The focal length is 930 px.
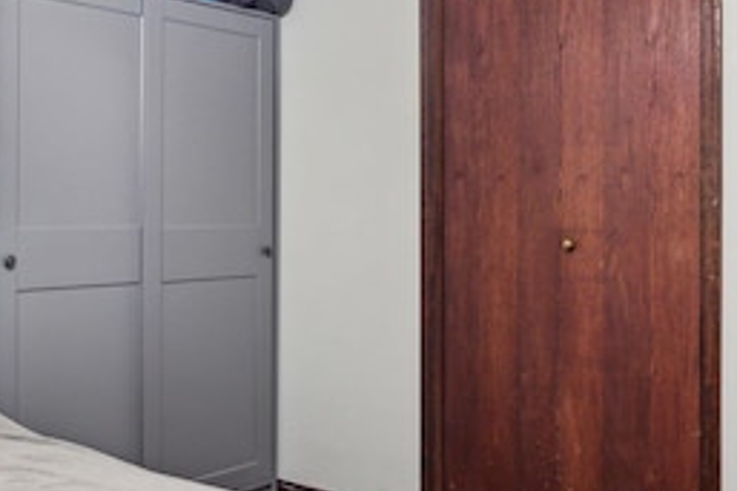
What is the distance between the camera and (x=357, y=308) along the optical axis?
3.67 meters

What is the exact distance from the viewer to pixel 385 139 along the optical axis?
140 inches

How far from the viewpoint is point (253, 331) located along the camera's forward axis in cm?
387

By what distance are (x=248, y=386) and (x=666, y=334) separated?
5.72 ft

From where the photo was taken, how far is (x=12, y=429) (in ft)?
7.98

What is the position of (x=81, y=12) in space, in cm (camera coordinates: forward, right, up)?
(325, -100, 81)

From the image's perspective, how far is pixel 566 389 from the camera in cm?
311

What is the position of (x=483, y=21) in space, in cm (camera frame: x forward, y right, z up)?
(331, 41, 79)

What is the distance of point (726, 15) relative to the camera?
273 cm

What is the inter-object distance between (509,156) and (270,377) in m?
1.43

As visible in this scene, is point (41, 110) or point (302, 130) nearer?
point (41, 110)

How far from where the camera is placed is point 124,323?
3.41 m

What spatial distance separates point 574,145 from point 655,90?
1.03ft

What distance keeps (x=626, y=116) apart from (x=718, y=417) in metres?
0.97

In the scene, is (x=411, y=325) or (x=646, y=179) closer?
(x=646, y=179)

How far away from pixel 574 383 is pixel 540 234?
0.51 metres

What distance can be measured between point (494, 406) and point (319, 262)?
0.96 meters

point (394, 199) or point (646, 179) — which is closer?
point (646, 179)

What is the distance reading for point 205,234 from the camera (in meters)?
3.67

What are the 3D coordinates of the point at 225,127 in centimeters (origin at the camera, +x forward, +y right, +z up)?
(373, -57, 47)

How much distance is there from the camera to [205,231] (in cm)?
367
